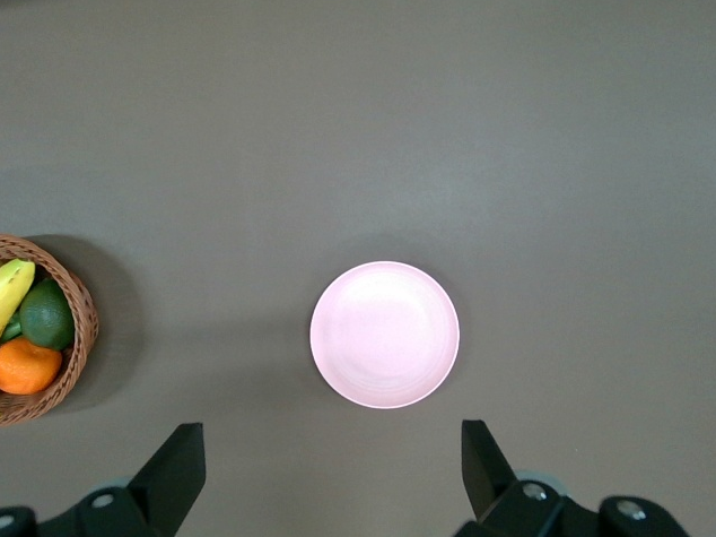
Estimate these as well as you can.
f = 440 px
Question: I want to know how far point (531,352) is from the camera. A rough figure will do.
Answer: About 59 centimetres

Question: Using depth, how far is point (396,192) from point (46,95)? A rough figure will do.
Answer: About 50 centimetres

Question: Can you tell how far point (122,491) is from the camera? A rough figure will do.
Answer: About 11 centimetres

